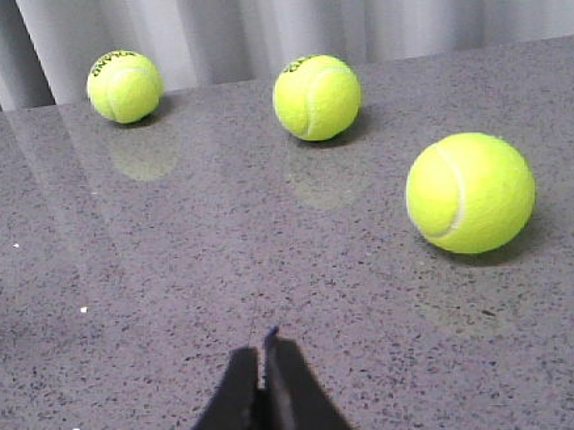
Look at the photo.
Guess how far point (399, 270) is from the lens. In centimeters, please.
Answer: 37.1 cm
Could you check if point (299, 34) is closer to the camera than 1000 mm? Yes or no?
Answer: Yes
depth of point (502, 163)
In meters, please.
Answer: 0.344 m
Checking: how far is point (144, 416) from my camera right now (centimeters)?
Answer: 31.0 cm
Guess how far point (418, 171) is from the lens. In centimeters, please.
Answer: 36.2 cm
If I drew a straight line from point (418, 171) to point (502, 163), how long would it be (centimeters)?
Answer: 4.3 cm
